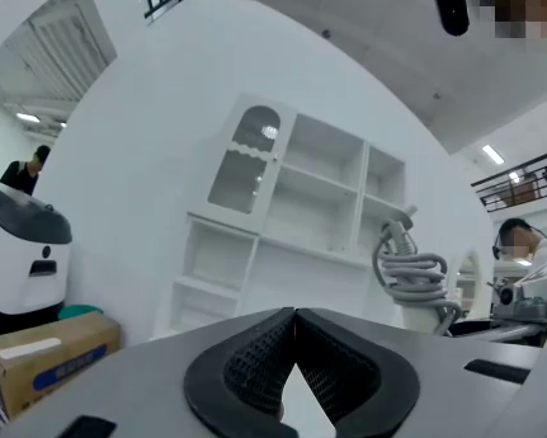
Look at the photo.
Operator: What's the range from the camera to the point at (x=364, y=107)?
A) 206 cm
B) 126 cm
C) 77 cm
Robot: B
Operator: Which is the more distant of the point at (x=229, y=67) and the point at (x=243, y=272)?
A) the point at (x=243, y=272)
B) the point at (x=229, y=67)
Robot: B
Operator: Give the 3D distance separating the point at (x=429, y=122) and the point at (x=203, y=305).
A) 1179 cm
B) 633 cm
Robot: B
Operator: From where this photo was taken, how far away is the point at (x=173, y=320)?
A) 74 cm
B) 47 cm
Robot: A
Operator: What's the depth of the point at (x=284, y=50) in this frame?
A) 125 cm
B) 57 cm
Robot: A
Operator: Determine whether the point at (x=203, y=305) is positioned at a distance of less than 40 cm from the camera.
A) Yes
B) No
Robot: B
